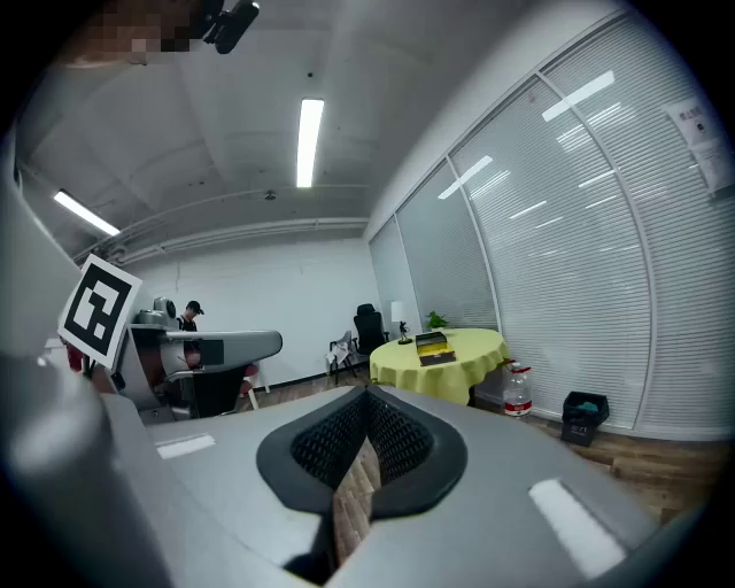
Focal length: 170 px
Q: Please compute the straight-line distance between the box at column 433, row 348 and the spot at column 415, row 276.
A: 1.29 m
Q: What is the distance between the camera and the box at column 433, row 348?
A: 1.06 m
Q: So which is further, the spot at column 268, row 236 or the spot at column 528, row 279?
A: the spot at column 268, row 236
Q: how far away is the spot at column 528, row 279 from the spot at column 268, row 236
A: 3.76 m
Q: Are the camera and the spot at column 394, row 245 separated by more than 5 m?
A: no
